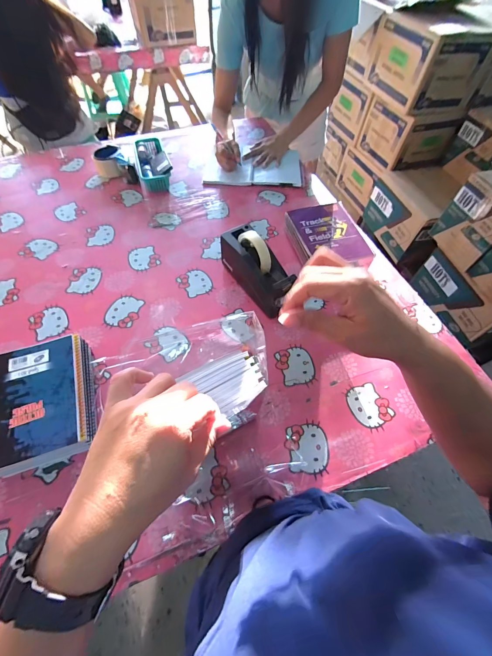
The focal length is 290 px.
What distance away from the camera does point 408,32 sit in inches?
51.85

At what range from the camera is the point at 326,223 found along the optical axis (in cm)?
71.3

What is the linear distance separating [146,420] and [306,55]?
114.5cm

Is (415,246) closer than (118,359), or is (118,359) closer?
(118,359)

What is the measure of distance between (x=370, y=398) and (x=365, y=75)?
1.940 metres

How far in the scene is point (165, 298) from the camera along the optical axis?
2.126 feet

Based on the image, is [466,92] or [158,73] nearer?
[466,92]

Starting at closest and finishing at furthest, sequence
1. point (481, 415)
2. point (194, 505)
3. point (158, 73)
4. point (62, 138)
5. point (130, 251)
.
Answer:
point (481, 415) → point (194, 505) → point (130, 251) → point (62, 138) → point (158, 73)

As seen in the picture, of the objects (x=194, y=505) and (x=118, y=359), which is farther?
(x=118, y=359)

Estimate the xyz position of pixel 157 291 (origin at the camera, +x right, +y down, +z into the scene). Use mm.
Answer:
(-203, -84, 658)

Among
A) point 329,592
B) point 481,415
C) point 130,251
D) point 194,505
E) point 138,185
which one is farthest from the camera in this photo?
point 138,185

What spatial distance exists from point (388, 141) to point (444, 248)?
0.739 meters

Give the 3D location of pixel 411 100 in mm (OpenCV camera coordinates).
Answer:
(818, -1119, 1412)

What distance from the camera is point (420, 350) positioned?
243mm

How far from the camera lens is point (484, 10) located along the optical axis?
1413 millimetres

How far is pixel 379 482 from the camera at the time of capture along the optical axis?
4.140 feet

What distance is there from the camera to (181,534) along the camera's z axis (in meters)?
0.429

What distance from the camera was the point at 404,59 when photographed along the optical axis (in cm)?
138.1

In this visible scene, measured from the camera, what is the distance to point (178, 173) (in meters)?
0.897

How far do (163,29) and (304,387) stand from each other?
1.917m

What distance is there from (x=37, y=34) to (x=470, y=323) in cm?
215.9

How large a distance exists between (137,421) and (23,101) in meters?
1.702

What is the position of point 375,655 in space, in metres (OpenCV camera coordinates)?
(0.072, 0.183, 0.160)
